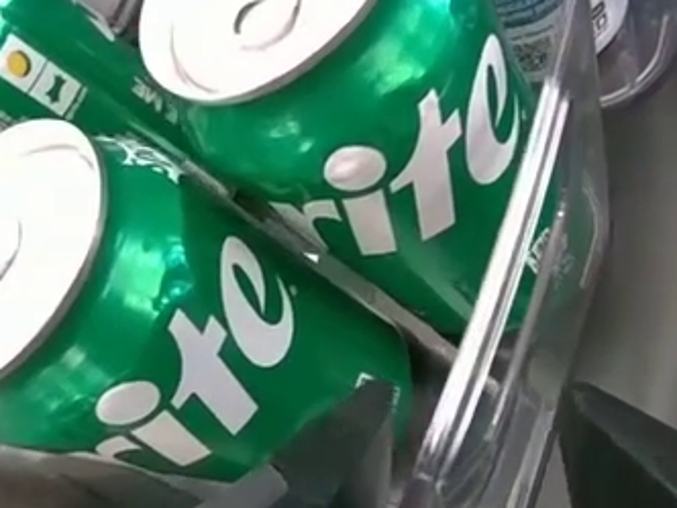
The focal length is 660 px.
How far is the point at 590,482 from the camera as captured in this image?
0.281 ft

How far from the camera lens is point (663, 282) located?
0.610ft

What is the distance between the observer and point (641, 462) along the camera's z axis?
0.070m

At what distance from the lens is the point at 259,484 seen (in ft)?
0.226

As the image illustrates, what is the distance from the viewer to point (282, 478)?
69 millimetres

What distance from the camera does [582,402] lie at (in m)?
0.090

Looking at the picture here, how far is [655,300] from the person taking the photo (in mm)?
185

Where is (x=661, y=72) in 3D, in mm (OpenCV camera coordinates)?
(107, -61, 211)

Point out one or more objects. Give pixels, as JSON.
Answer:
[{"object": "green can", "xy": [170, 333]}]

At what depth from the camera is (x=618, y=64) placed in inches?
8.63

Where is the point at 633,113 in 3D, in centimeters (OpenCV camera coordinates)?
(9.8, -4.7, 21.1)
